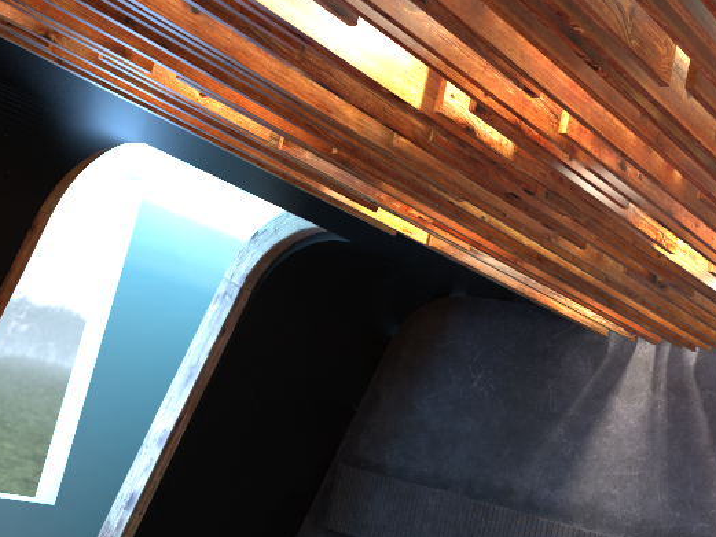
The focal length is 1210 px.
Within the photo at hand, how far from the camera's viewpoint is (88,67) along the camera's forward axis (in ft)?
13.9

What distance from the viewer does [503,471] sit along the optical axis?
314 inches

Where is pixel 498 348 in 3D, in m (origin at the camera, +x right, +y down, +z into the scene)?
(0.95, 0.53, 8.23)

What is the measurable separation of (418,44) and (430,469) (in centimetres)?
549

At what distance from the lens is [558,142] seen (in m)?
3.70

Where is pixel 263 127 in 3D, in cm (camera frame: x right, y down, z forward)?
(-36, -54, 457)

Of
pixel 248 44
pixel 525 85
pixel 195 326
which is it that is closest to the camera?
pixel 525 85

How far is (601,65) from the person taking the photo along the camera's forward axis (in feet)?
9.71

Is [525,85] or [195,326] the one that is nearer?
[525,85]

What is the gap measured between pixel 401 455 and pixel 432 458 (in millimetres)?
246

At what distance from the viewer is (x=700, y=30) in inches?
102

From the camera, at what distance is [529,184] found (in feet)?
14.0

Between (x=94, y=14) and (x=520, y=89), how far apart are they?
4.28 feet

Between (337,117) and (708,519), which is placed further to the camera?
(708,519)

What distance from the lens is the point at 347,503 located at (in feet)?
28.1

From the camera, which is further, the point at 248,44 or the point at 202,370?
the point at 202,370

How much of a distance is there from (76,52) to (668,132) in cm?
196

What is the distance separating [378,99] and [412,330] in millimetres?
4903

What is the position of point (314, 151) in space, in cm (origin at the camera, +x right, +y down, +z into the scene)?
(-17, -45, 460)

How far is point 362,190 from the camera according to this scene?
16.8ft

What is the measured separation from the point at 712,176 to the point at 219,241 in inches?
225

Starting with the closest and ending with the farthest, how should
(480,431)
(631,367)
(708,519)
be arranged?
(708,519) < (631,367) < (480,431)

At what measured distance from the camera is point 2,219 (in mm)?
5991
